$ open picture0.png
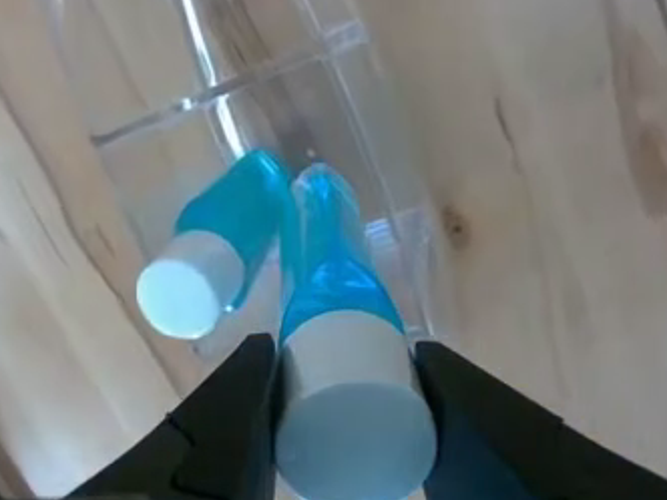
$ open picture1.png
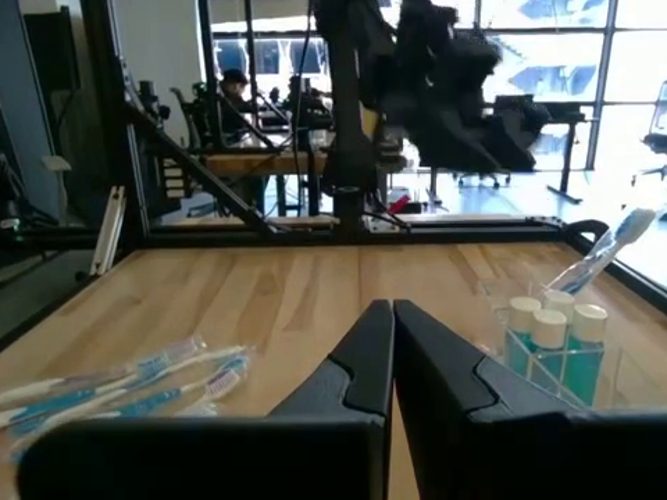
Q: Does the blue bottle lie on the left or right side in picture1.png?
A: Right
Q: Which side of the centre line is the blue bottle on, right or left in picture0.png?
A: Left
